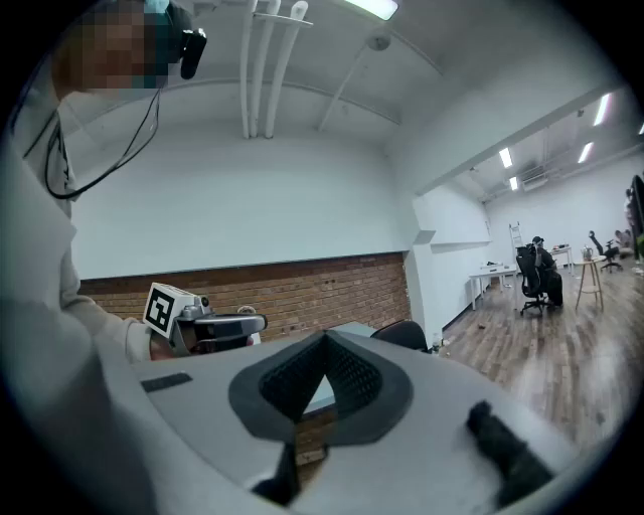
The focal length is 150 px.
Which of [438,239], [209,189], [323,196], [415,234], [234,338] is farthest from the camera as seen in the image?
[438,239]

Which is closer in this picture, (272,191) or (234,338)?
(234,338)

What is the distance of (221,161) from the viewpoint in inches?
44.37

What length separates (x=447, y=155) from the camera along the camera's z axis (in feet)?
4.02

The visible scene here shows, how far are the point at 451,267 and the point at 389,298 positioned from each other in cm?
185.1

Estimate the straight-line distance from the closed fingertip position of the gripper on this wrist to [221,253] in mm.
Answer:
1219

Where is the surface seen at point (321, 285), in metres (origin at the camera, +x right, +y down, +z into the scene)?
(-0.035, 0.266, 1.439)

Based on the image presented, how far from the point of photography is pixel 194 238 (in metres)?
0.97

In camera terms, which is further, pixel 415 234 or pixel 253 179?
pixel 415 234

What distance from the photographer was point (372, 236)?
1.61m

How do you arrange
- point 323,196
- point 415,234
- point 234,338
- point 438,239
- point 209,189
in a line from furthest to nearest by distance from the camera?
1. point 438,239
2. point 415,234
3. point 323,196
4. point 209,189
5. point 234,338

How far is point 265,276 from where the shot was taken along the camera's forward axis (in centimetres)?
125.7

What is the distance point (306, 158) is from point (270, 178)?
497 millimetres

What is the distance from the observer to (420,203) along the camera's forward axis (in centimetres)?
175.8

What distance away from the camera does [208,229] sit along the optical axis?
1.02 m

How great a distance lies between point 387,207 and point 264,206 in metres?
1.45

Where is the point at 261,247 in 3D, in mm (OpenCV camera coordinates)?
(-512, -77, 1158)

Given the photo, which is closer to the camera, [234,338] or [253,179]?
[234,338]

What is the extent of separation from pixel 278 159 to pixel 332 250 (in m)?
1.08

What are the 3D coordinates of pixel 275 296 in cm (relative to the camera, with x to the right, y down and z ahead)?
(-43.5, 33.8, 126.2)

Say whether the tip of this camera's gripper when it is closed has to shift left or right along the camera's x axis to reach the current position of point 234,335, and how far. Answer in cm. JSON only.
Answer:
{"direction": "left", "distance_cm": 11.6}

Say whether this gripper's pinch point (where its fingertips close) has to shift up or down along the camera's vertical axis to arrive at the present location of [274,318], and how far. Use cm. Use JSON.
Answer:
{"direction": "down", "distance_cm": 47.4}

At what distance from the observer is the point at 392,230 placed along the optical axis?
5.739ft

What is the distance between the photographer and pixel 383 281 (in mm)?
1737

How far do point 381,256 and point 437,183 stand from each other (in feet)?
3.88

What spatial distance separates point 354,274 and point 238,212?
4.124ft

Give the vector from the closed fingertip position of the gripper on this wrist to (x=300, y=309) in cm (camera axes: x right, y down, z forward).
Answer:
(-21.8, 41.7, 121.7)
